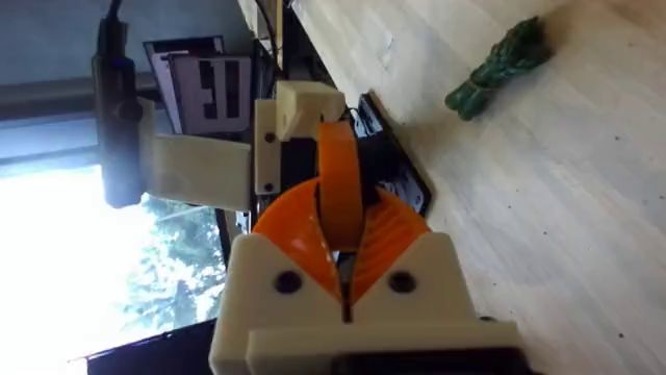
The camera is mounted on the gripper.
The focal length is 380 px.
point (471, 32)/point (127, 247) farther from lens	point (127, 247)
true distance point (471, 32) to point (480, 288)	245mm
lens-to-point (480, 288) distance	381mm
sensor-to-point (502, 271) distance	348mm
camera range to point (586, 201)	261mm
